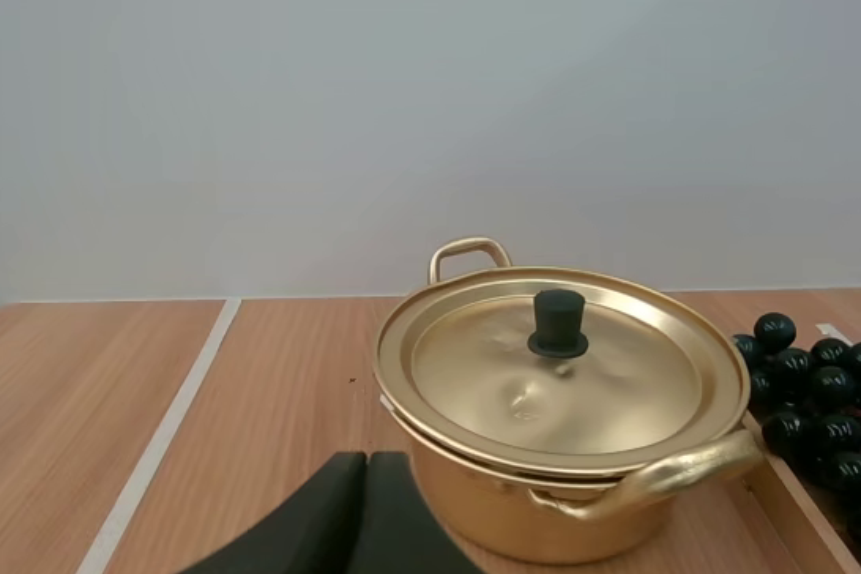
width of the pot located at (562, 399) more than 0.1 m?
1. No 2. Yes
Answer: 2
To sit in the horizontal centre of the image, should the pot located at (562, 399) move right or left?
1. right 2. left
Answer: 2
